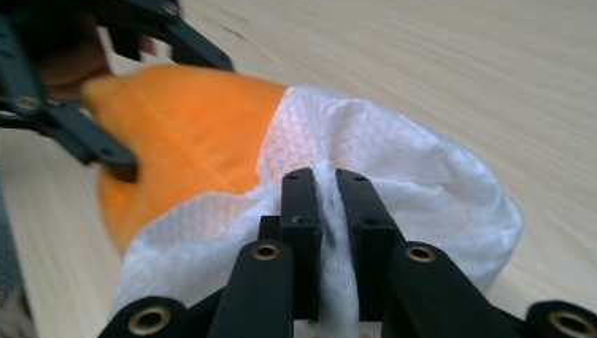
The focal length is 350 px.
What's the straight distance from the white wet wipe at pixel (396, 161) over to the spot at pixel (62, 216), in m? The distance is about 0.244 metres.
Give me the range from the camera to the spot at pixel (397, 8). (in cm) Roughly 36.9 centimetres from the viewpoint.
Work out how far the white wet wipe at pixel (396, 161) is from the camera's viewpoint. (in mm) Around 124 millimetres.
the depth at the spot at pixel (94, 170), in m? That's 0.273 metres.
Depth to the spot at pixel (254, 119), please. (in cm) Looks like 12.6 centimetres.
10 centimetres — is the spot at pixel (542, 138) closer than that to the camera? no
